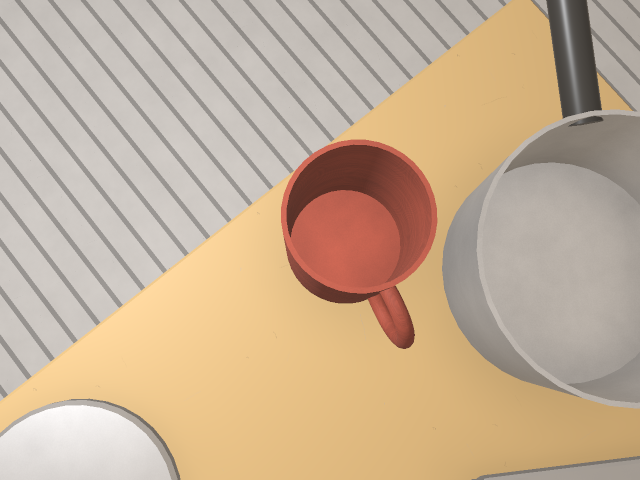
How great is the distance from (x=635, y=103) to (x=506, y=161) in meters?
0.932

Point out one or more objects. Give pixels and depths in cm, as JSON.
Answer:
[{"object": "mug", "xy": [360, 228], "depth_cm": 42.8}]

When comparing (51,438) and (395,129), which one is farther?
(395,129)

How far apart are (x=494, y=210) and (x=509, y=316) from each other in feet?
0.251

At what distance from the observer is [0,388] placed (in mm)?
1003

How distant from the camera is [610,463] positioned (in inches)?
15.82

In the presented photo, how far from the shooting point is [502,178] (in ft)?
1.434

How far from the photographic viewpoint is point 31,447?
1.276 ft

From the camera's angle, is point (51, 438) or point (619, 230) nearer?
point (51, 438)

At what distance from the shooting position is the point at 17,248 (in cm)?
104.0

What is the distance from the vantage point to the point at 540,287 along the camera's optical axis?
0.425 m

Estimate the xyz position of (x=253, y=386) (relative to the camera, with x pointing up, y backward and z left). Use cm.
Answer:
(-10.1, -41.3, 4.6)

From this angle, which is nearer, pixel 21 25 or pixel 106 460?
pixel 106 460

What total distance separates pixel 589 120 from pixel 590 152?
69 millimetres

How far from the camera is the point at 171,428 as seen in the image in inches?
16.02

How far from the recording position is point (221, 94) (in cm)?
109.4

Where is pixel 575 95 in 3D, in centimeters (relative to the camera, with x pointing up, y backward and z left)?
(8.5, -35.2, -15.0)

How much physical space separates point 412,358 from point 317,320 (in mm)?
72
